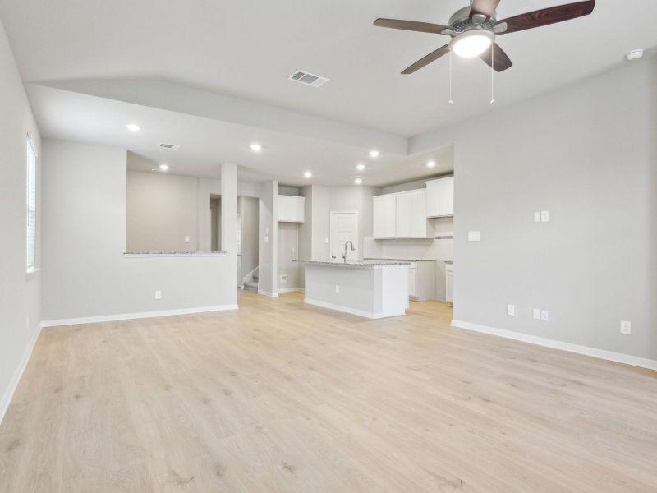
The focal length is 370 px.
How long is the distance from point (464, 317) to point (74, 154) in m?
6.07

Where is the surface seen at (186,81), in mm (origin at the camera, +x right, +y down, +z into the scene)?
(-1547, -1799, 4016)

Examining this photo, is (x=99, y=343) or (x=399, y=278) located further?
(x=399, y=278)

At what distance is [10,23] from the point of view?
2.70 meters

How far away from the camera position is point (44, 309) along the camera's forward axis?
510 cm

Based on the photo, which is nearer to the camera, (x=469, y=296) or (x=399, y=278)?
(x=469, y=296)

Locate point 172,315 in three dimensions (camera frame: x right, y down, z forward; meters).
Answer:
(-2.51, 1.10, 5.92)

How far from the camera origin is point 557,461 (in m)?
1.91

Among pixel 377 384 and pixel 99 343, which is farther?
pixel 99 343

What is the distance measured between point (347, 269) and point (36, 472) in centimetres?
477

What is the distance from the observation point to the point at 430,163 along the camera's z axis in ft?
22.1

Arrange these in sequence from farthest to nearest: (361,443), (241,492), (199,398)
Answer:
(199,398) → (361,443) → (241,492)

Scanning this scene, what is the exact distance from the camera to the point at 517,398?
2711 millimetres

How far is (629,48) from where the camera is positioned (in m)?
3.32

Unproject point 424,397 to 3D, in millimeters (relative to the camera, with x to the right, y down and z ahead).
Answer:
(712, 1121, 2734)

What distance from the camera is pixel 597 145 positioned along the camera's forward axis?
12.6ft

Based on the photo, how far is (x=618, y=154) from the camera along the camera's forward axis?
3.70 meters

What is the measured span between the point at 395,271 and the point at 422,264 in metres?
2.20

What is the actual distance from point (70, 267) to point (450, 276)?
6.58 metres

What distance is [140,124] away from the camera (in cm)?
457

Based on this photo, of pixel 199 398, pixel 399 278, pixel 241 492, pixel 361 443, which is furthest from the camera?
pixel 399 278

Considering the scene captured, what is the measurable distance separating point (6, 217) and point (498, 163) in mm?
5092

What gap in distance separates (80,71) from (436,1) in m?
3.25
